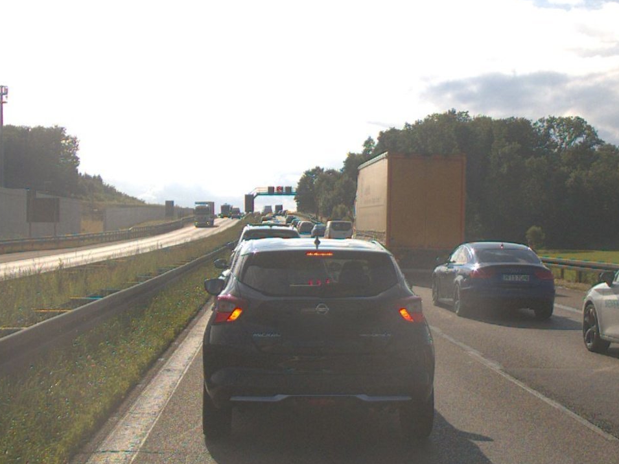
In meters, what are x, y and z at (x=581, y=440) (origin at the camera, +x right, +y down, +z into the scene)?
(2.03, 1.49, 7.80)

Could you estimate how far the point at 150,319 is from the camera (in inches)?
576

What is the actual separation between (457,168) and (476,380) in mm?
22993

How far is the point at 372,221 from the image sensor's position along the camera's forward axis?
38210mm

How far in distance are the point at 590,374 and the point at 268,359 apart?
5.35 m

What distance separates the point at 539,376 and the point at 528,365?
812mm

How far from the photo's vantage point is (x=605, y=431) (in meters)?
8.23

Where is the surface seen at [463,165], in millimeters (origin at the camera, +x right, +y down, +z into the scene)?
(4992, -2049, 33866)

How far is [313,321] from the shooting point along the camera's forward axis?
7.51 m

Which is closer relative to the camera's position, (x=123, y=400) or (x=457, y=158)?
(x=123, y=400)

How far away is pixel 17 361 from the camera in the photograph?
8066 mm

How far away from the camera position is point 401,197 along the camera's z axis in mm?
33668

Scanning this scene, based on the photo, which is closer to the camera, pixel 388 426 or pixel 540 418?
pixel 388 426

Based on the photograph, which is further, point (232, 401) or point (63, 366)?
point (63, 366)

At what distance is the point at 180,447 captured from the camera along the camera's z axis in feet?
24.6

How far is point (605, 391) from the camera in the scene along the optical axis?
1031 cm

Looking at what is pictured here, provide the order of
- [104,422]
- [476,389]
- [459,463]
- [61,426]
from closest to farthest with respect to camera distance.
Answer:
[459,463] < [61,426] < [104,422] < [476,389]

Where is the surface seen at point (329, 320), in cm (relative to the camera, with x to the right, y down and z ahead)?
(14, 60, 747)

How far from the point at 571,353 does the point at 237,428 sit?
7.15 metres

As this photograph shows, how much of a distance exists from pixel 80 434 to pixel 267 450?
1341 millimetres

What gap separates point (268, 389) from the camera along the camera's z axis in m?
7.47

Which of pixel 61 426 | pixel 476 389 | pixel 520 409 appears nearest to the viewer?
pixel 61 426

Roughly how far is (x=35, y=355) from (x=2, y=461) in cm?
241
